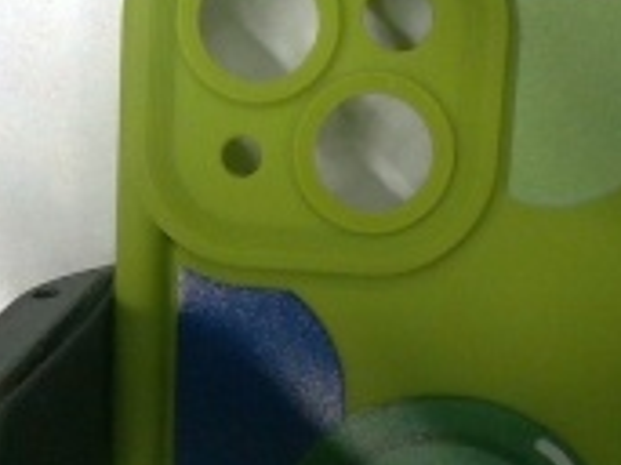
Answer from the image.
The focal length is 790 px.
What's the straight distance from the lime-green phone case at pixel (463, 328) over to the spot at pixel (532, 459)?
I'd say 1.9 cm.
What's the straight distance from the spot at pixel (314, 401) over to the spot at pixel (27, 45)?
I'd say 5.6 cm.
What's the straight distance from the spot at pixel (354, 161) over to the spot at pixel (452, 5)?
I'd say 1.9 cm.
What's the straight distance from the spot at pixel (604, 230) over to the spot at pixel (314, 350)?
I'd say 3.2 cm.
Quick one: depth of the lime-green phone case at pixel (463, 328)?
The lime-green phone case at pixel (463, 328) sits about 7.9 cm away.
